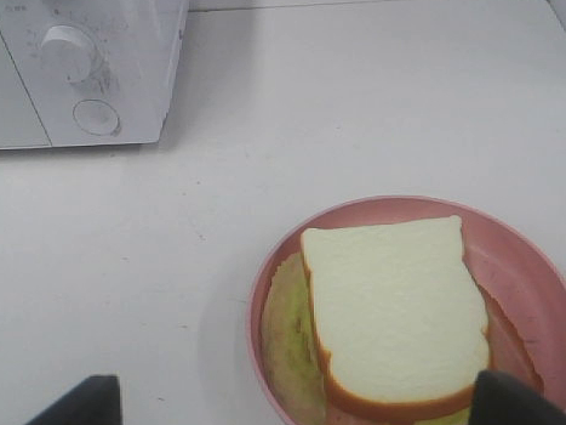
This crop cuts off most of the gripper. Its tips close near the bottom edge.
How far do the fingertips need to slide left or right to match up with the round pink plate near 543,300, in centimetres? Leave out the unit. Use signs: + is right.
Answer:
17.2
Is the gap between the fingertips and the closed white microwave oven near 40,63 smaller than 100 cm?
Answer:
yep
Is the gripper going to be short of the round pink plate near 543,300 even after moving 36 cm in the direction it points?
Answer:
nope
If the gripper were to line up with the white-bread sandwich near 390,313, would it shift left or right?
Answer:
right
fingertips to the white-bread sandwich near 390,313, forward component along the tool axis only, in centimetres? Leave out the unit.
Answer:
22.0
